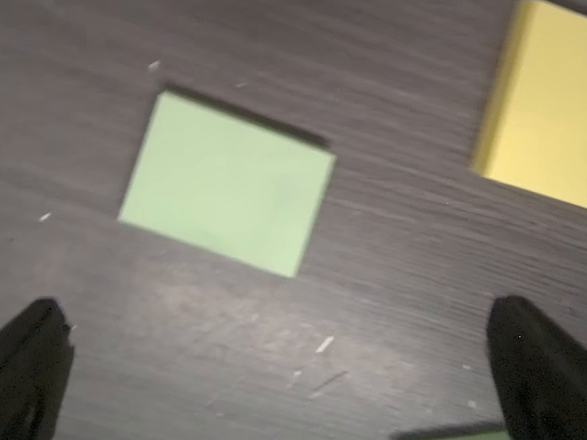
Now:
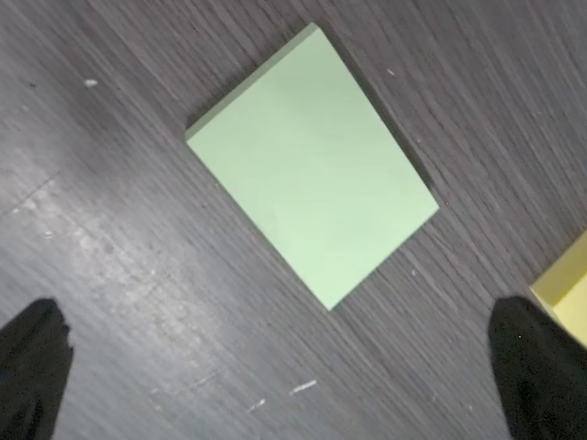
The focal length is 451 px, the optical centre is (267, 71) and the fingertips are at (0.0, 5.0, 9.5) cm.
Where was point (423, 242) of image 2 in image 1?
[347, 186]
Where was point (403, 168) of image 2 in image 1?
[285, 144]
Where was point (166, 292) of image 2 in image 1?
[175, 326]
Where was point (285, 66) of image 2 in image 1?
[158, 127]
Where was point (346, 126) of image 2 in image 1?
[218, 143]
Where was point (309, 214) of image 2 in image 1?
[231, 212]
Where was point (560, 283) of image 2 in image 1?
[486, 149]
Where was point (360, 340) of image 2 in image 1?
[345, 286]
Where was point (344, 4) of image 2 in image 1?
[178, 63]
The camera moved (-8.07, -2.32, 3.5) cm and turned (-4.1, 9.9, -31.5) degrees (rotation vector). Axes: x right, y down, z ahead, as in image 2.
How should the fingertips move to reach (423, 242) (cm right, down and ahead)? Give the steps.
Same point in image 1: (347, 186)
Lens distortion: small
Without the rotation = (347, 186) rotated by (4.1, -9.9, 31.5) degrees = (210, 157)
Disparity in x = 210 − 423 = -213 px
Pixels from centre = 210 − 267 = -57 px
Depth = (focal length × move right − pixels from centre × move ahead) ÷ disparity = (451 × (-8.07) − (-57) × 3.5) ÷ (-213) = (-3639.57 − (-199.5)) ÷ (-213) = -3440.07 ÷ (-213) = 16.2 cm
Right of the camera ≈ 5.6 cm
Down from the camera ≈ 5.8 cm
Offset = (right, down, depth) − fingertips = (5.6, 5.8, 16.2) − (0.0, 5.0, 9.5) = (5.6, 0.8, 6.7) cm
Between the fingers? no
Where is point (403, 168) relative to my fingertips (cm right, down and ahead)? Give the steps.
Same point in image 1: (285, 144)
Lens distortion: small
Without the rotation = (285, 144) rotated by (4.1, -9.9, 31.5) degrees = (178, 91)
Disparity in x = 178 − 403 = -225 px
Pixels from centre = 178 − 267 = -89 px
Depth = (focal length × move right − pixels from centre × move ahead) ÷ disparity = (451 × (-8.07) − (-89) × 3.5) ÷ (-225) = (-3639.57 − (-311.5)) ÷ (-225) = -3328.07 ÷ (-225) = 14.8 cm
Right of the camera ≈ 4.5 cm
Down from the camera ≈ 3.0 cm
Offset = (right, down, depth) − fingertips = (4.5, 3.0, 14.8) − (0.0, 5.0, 9.5) = (4.5, -2.0, 5.3) cm
Between the fingers? no
